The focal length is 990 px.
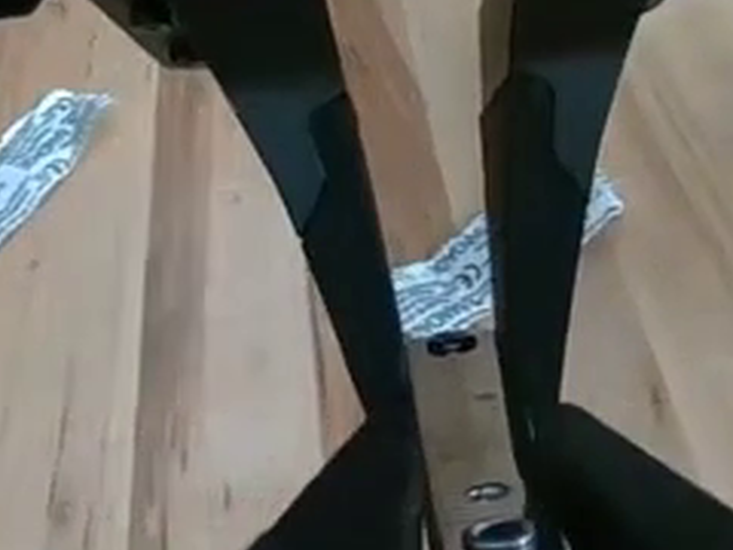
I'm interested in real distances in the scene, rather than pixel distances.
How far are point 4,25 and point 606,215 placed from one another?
22.7 centimetres

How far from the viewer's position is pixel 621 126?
0.322m

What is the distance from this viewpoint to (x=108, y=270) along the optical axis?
27.6 cm

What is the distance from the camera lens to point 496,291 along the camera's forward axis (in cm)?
14.0

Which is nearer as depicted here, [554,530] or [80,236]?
[554,530]

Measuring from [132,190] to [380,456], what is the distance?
0.224m

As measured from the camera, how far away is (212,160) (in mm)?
309

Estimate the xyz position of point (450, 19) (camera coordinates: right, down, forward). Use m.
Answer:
(0.032, -0.095, 0.366)

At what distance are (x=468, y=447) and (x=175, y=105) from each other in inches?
9.73

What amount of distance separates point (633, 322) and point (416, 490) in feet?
0.626

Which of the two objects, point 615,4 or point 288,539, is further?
point 615,4

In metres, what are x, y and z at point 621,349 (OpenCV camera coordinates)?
(0.067, 0.019, 0.256)

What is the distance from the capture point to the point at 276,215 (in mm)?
291

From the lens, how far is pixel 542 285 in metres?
0.134

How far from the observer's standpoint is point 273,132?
0.132 meters

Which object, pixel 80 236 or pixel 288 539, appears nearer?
pixel 288 539

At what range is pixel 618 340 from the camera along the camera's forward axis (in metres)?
0.259

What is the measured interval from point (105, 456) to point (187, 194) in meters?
0.093

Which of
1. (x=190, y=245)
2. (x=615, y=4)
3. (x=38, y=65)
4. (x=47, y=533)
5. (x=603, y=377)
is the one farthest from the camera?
(x=38, y=65)

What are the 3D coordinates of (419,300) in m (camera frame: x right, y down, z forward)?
(0.015, 0.007, 0.263)

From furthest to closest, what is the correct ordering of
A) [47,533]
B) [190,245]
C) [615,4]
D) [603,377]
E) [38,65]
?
[38,65] > [190,245] > [603,377] > [47,533] > [615,4]

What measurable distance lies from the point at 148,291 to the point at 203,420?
0.047 meters

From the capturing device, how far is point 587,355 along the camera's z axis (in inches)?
10.05
